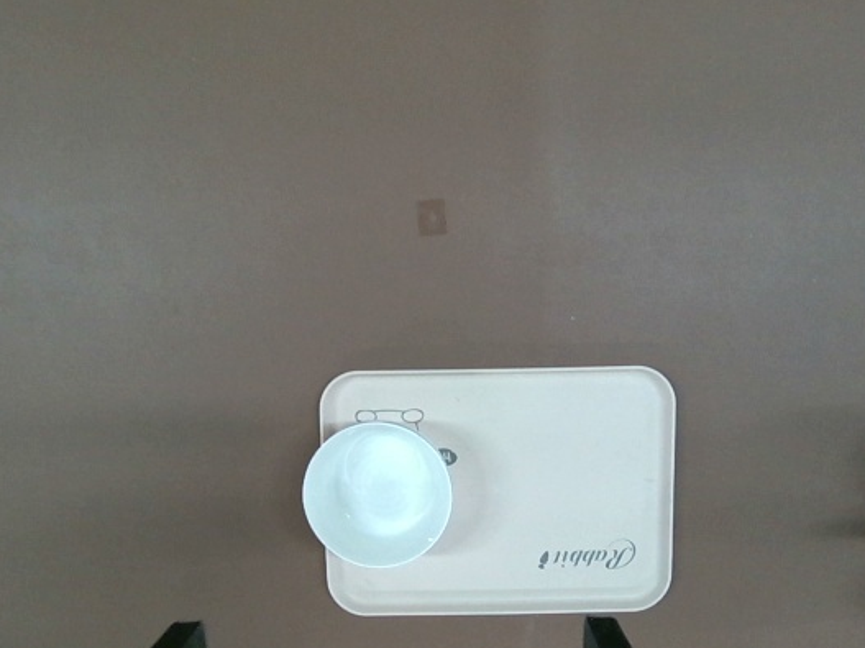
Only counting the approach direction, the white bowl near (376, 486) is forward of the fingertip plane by 14.9 in.
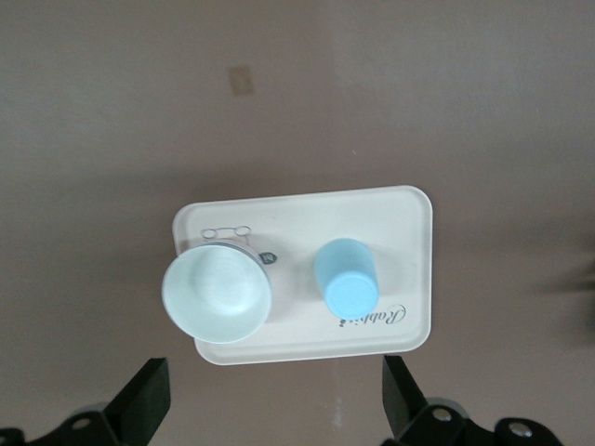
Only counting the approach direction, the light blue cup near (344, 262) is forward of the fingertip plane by 8.5 in.
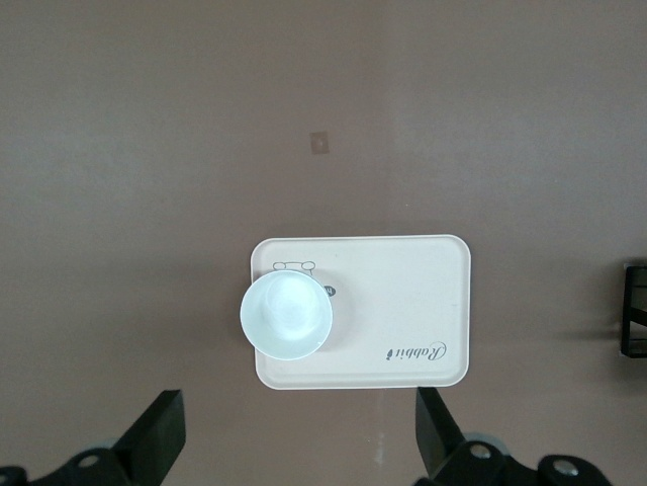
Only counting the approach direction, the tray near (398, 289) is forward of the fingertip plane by 15.4 in.
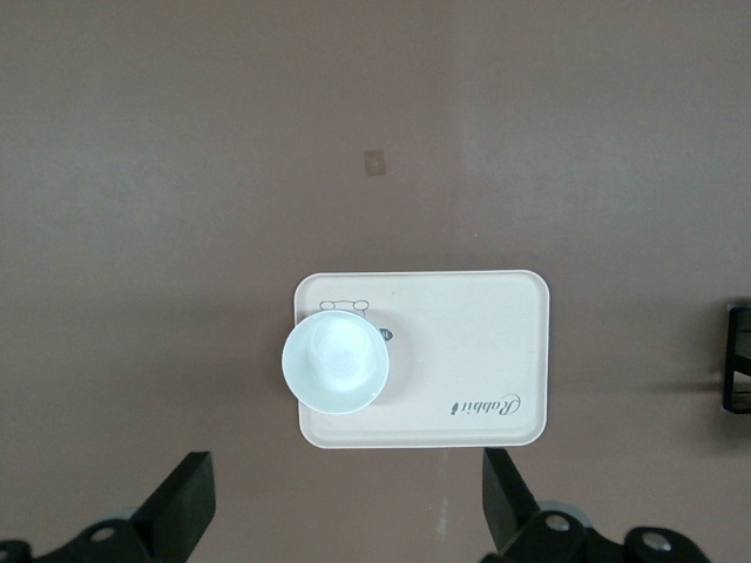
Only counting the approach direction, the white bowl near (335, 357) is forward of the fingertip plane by 14.8 in.
